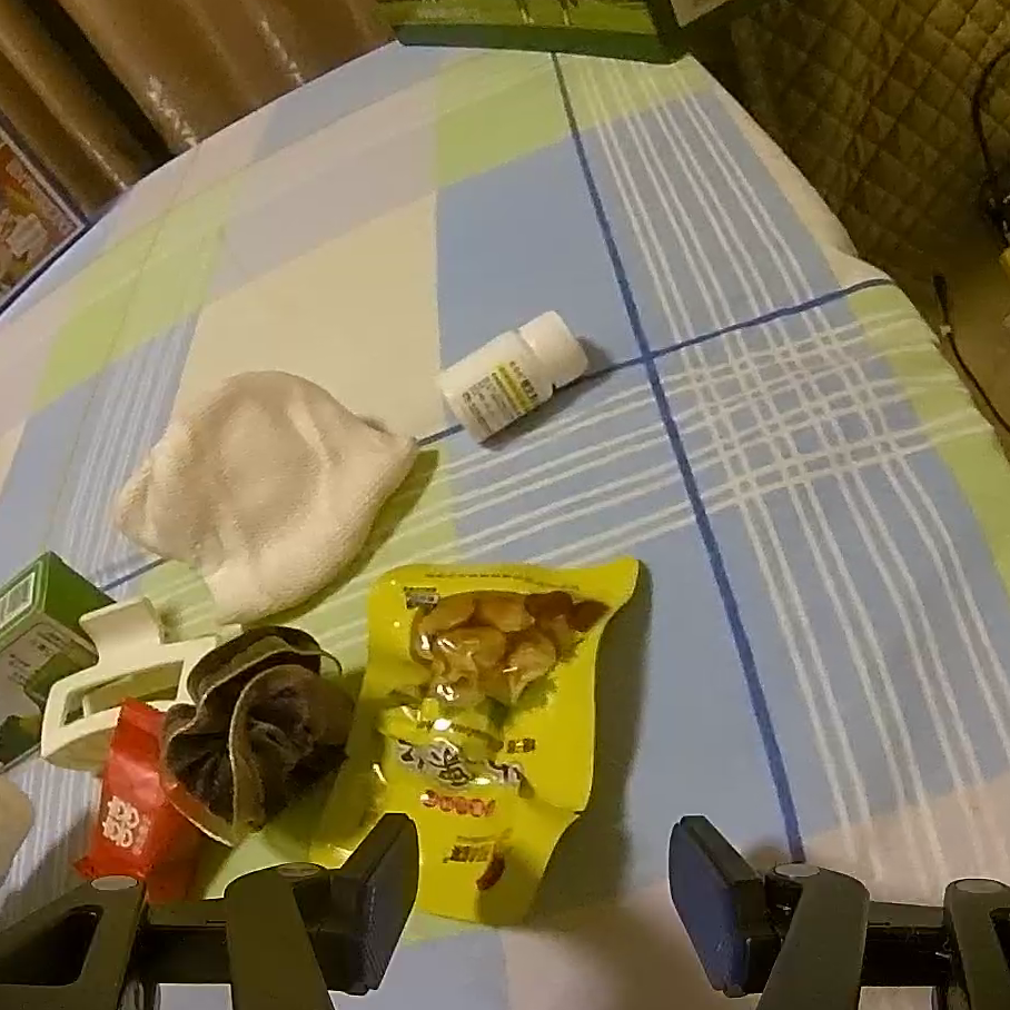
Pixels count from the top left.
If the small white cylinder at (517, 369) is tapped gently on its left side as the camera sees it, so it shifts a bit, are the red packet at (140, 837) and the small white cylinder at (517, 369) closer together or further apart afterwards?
further apart

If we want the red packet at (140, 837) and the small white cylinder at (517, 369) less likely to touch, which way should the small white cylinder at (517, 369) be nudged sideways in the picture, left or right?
right

